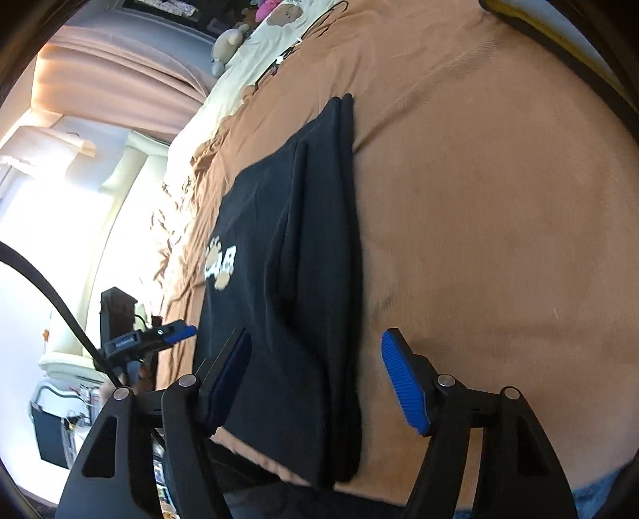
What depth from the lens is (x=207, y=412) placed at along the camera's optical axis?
0.065 metres

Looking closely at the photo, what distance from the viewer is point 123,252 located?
125.8 centimetres

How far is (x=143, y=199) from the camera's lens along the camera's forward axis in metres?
1.414

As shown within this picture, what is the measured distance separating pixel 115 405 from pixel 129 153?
7.057ft

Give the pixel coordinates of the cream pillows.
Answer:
(279, 43)

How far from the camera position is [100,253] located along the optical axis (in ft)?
3.832

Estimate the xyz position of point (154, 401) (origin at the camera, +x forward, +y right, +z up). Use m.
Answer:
(0.066, -0.055, -0.044)

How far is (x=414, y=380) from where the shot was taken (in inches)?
3.17

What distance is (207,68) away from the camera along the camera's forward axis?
1.067 metres

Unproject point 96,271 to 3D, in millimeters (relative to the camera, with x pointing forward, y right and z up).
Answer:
(1124, -1321, 4)

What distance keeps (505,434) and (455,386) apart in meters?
0.028

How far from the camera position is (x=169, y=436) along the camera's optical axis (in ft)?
0.162

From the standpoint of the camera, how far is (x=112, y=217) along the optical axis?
1.265 meters
